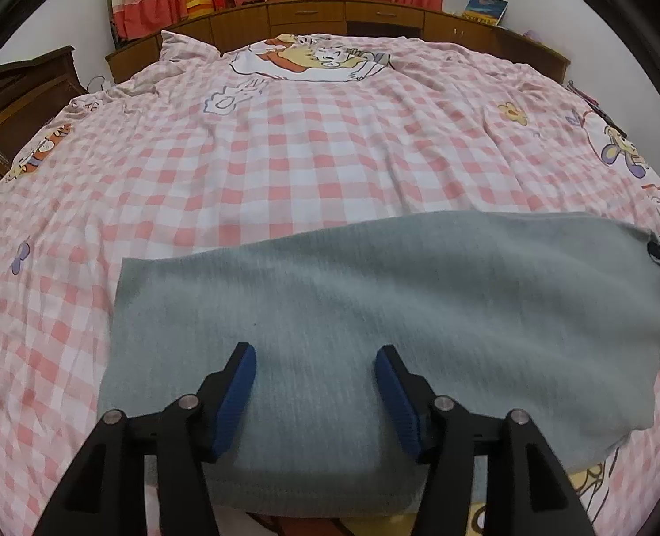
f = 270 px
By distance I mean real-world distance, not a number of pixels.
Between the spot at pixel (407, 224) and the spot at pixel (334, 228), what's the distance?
roughly 45 mm
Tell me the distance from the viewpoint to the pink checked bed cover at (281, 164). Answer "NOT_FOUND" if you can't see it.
roughly 207 mm
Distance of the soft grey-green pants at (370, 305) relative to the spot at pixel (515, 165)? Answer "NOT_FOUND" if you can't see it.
roughly 240 mm
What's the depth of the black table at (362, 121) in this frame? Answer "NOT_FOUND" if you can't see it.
NOT_FOUND
